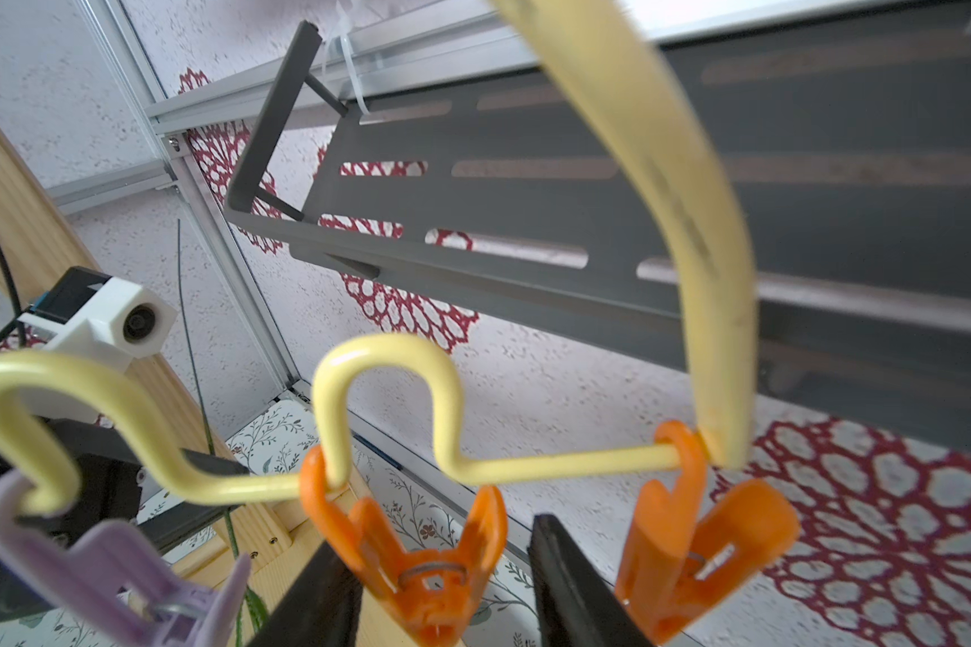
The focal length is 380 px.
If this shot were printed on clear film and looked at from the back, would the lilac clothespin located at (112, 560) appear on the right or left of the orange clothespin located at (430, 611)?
right
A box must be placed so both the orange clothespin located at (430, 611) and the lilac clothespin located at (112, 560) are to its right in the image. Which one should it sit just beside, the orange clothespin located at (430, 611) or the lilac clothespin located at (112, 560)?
the lilac clothespin
